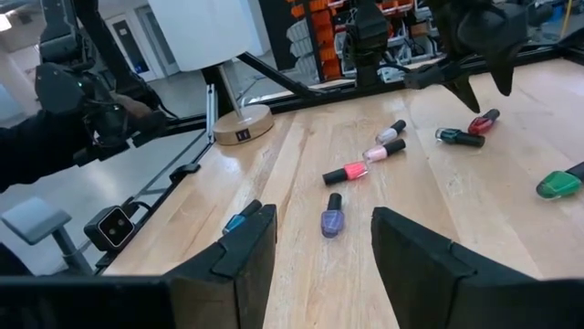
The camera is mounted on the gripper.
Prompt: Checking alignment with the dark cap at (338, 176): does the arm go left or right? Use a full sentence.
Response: Measured against the claw, the dark cap at (338, 176) lies right.

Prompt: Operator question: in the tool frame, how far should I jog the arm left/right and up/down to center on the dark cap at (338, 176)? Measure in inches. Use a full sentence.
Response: The sideways and vertical offset from the gripper's axis to the dark cap at (338, 176) is 2.0 in right and 3.9 in down.

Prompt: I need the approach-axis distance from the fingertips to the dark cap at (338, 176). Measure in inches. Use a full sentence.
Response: The gripper's remaining advance to be level with the dark cap at (338, 176) is 10.9 in.

